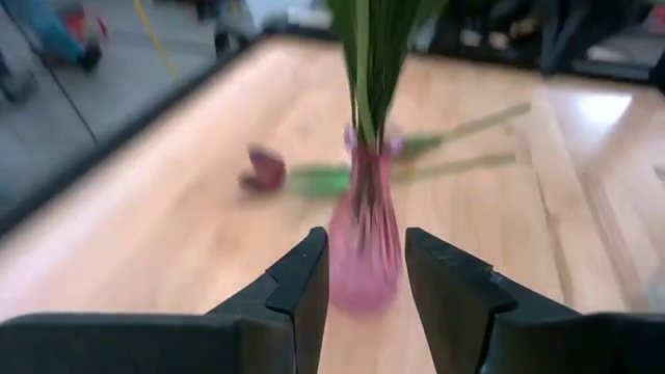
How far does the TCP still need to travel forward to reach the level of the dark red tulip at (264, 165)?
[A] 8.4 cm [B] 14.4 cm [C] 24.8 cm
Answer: [C]
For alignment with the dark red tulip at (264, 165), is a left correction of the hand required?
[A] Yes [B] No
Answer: [A]
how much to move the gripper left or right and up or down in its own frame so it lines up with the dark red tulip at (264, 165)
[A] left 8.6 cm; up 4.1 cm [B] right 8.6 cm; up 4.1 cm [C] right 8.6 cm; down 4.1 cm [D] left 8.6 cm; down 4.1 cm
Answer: [D]
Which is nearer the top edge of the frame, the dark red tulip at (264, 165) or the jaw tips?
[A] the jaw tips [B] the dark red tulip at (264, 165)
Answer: [B]
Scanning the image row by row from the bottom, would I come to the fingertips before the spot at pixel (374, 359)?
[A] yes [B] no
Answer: [B]
